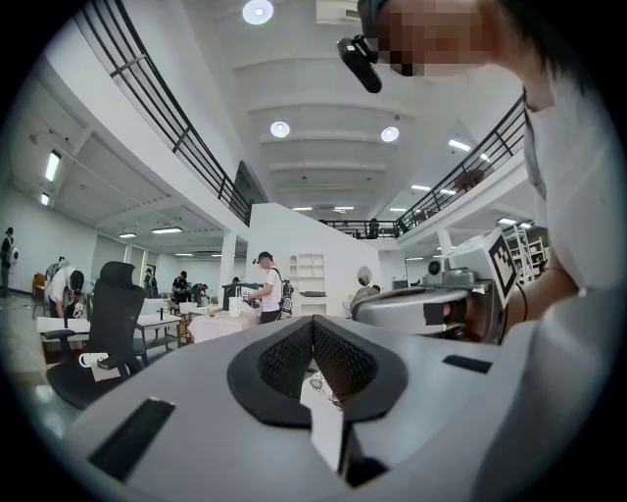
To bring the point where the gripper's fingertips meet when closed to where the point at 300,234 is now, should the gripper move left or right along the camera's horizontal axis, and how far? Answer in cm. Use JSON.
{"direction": "left", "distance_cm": 35.0}

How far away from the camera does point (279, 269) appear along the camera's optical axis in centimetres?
381.4

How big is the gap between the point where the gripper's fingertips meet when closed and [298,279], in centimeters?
370.2

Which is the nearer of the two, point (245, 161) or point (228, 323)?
point (228, 323)

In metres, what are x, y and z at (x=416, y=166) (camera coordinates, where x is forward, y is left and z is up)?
(4.737, -4.179, 3.327)

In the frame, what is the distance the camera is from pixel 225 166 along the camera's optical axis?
127.79 inches

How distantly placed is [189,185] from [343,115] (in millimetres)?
4453

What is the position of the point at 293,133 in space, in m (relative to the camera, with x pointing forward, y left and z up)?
(4.083, 0.618, 3.762)

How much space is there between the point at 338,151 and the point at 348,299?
4.95m

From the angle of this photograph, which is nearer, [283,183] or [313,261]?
[313,261]

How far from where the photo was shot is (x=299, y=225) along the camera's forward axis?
4221mm

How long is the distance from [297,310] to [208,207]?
295.4cm

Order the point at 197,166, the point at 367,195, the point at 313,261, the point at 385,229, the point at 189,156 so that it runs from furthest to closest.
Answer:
the point at 367,195
the point at 385,229
the point at 313,261
the point at 197,166
the point at 189,156

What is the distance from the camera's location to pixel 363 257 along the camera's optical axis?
4012 millimetres

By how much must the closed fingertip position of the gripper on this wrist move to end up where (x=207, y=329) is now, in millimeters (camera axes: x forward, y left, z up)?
(1133, 1109, -794)

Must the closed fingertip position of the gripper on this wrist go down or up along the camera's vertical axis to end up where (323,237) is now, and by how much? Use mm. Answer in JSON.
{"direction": "up", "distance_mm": 373}

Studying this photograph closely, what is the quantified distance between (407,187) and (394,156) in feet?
5.72

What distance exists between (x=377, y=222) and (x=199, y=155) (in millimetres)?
6328

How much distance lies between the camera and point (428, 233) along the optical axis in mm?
3933

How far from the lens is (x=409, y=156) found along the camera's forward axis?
442.4 cm

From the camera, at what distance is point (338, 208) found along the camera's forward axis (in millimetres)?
7892

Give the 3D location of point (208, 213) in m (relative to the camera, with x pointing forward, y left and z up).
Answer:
(2.411, 1.961, 0.677)

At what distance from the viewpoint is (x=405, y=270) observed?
599.1cm

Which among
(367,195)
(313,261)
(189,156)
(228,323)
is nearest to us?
(228,323)

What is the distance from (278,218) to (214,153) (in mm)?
2421

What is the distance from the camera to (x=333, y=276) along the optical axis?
377.1cm

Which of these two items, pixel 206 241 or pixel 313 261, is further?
pixel 206 241
